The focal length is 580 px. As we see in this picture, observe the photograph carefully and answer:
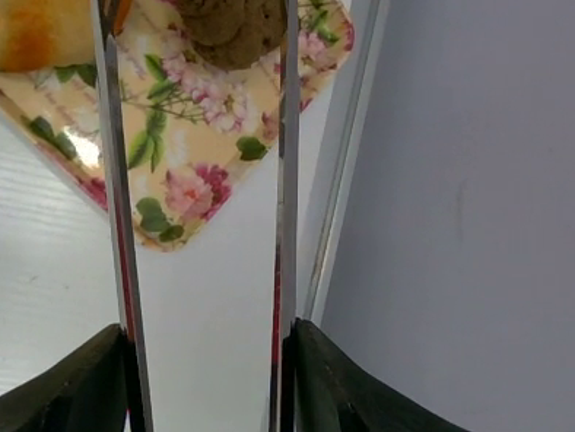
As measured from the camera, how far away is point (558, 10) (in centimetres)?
36.5

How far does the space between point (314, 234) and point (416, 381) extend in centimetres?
12.6

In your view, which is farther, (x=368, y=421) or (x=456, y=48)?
(x=456, y=48)

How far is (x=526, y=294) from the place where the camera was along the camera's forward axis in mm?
341

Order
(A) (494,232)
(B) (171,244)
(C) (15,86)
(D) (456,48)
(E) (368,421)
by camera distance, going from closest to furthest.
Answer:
(E) (368,421) < (C) (15,86) < (B) (171,244) < (A) (494,232) < (D) (456,48)

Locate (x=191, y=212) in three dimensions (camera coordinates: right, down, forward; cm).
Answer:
(-5.9, -0.2, 35.5)

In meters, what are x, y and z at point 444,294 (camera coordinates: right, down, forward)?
(0.101, 0.051, 0.383)

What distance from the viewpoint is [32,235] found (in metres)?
0.31

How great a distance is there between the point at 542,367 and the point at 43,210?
0.948 ft

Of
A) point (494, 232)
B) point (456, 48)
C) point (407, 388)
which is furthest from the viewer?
point (456, 48)

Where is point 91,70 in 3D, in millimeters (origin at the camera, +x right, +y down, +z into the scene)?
(-109, -81, 317)

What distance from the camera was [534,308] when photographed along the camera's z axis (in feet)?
1.10

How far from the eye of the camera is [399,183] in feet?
1.42

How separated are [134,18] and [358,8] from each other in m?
0.18

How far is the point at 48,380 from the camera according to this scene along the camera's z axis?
0.10 meters

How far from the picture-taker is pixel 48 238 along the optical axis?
31.4cm

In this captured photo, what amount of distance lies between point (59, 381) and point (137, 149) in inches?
10.02

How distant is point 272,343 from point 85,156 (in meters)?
0.18

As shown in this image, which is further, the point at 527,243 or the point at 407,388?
the point at 407,388

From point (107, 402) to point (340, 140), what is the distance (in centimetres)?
34.9

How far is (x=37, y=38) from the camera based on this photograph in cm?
26.8

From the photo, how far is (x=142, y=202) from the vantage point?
34.1 centimetres

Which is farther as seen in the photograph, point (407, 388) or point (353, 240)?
point (353, 240)
